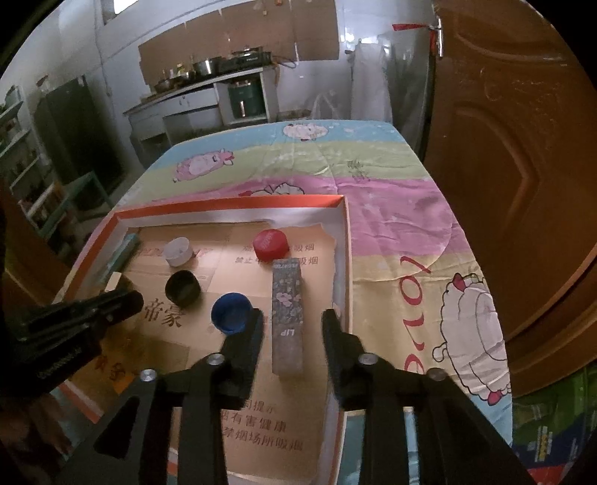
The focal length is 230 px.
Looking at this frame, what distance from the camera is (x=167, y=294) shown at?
16.9 centimetres

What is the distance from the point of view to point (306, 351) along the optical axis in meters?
0.143

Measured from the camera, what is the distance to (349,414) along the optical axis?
0.380ft

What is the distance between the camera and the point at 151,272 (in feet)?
0.671

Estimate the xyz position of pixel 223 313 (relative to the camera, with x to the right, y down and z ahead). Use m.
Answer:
(-0.051, 0.042, 0.158)

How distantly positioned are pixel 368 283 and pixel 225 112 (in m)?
1.676

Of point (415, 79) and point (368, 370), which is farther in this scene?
point (415, 79)

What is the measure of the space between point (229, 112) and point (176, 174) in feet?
4.547

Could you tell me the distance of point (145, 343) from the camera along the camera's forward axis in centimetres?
15.6

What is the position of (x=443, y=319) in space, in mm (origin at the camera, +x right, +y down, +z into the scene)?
(115, 49, 146)

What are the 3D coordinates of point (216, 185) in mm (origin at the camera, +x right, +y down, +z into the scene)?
(-108, -97, 298)

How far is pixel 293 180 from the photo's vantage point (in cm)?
28.2

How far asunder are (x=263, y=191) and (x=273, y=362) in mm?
201

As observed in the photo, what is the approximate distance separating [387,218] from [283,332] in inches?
6.22

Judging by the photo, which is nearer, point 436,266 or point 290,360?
point 290,360

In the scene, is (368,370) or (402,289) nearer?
(368,370)

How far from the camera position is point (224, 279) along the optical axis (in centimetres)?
18.8

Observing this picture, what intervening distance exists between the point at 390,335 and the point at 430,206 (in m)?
0.165

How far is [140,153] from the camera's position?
1673 millimetres

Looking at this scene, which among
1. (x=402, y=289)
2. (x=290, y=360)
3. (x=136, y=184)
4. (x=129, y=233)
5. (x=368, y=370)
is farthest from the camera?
(x=136, y=184)

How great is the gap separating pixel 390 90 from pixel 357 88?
268mm

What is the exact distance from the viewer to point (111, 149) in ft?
5.920

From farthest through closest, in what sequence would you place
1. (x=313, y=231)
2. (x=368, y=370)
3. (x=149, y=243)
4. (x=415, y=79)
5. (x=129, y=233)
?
(x=415, y=79) → (x=129, y=233) → (x=149, y=243) → (x=313, y=231) → (x=368, y=370)
